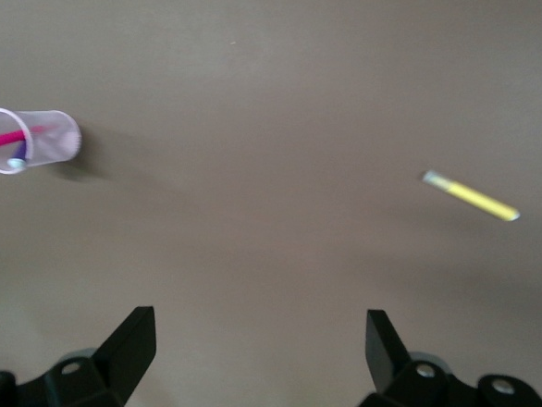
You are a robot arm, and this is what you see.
Does the yellow pen lie left or right of the jaws?
Hmm, right.
Along the approach direction, how far must the gripper still advance to reach the yellow pen? I need it in metres. No need to be exact.
0.32 m.
Based on the wrist camera, what up or down move of the end effector aligns it with the yellow pen? I need it in metres. No need to be exact.
A correction of 0.02 m up.
